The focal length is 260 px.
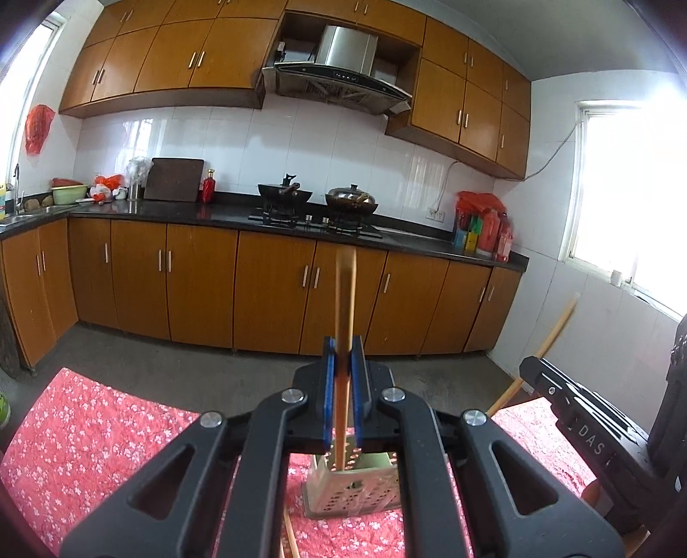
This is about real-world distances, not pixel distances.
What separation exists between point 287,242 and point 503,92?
1.96 meters

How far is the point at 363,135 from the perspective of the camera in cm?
164.8

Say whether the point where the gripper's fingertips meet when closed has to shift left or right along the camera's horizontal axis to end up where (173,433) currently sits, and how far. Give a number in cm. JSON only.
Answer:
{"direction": "left", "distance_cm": 23.1}

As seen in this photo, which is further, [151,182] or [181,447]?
[151,182]

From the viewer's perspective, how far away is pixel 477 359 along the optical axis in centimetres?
183.2

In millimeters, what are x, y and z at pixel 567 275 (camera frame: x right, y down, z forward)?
(1493, -31, 1281)

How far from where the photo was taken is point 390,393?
0.244 ft

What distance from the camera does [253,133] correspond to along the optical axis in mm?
1484

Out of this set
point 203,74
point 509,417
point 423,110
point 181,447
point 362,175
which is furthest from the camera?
point 362,175

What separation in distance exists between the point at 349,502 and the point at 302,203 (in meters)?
1.40

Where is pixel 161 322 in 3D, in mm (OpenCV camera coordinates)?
(-1002, 233, 1196)

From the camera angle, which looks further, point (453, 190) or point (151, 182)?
point (453, 190)

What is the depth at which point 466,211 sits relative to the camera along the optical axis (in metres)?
1.86

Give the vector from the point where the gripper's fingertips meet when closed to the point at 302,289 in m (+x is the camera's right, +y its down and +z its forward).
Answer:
(-0.200, 0.011, 1.196)

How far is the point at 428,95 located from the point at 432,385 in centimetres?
180.8

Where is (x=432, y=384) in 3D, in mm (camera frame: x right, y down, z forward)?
(553, 645, 1476)

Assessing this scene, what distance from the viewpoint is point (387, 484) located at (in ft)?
0.61

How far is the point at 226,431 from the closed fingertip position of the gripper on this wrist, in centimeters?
7.9

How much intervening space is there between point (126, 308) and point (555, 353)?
2670 mm

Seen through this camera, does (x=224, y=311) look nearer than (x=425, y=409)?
No

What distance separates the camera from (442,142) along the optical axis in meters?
1.50

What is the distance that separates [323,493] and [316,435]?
0.602ft

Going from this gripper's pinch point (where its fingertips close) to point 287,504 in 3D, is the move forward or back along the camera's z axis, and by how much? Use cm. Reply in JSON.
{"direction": "forward", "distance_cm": 8.9}

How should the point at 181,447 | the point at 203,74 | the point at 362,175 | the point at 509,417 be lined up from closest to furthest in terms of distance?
the point at 181,447, the point at 509,417, the point at 203,74, the point at 362,175

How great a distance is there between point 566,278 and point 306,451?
6.340 ft

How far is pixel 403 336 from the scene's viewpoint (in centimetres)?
158.1

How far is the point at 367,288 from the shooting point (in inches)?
55.28
